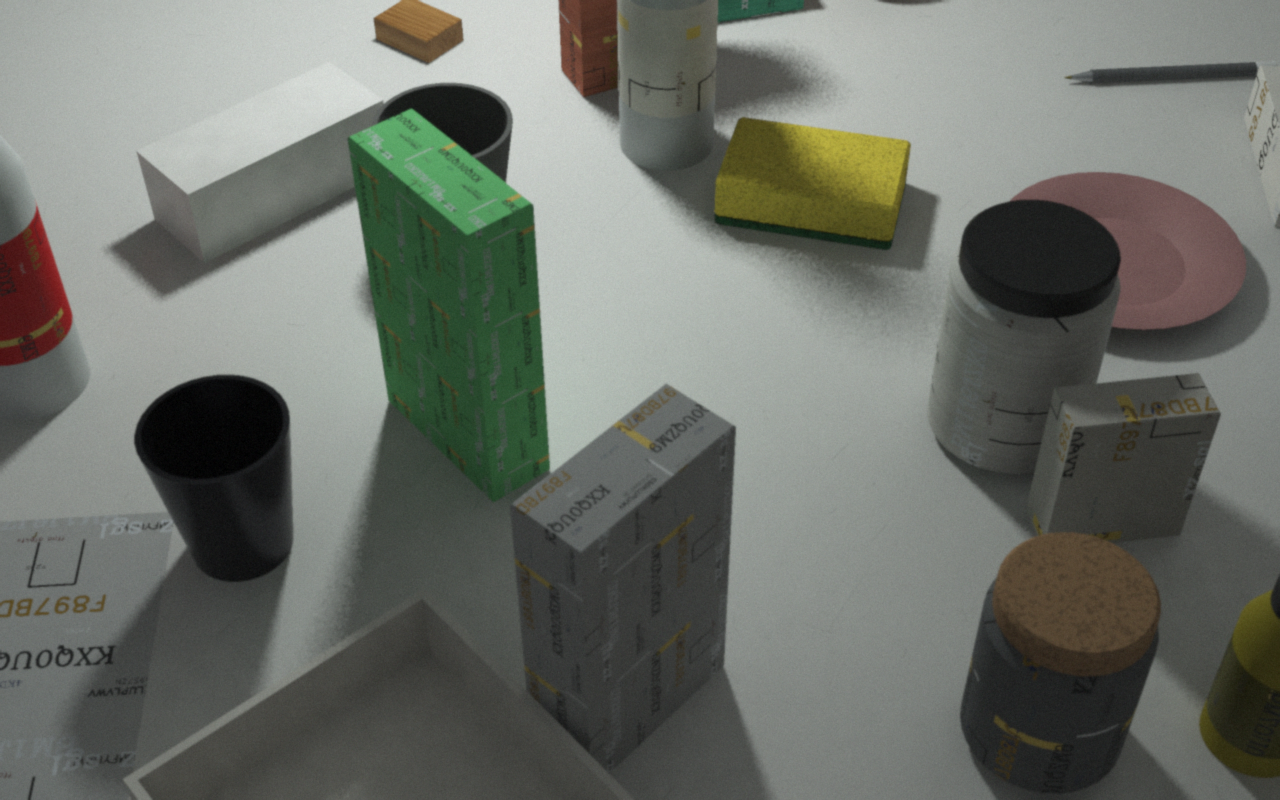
Range to the block @ column 418, row 29? Reply in plain English.
Answer:
113.1 cm from the camera.
What's the depth of the jar @ column 1060, row 662 in this frame? Reply in plain English.
Answer:
That's 66.3 cm.
camera to the spot at column 233, row 560 distance pls
Reply in plain English.
Answer:
Roughly 79.9 cm from the viewpoint.
So how much further back is the pen @ column 1170, row 72 than the spot at column 330, row 495, then? Reply in plain English.
Answer:
Just about 25.5 cm.
What's the distance to the spot at column 123, row 39 from the camera position? Reply in plain English.
Answer:
Close to 115.7 cm.
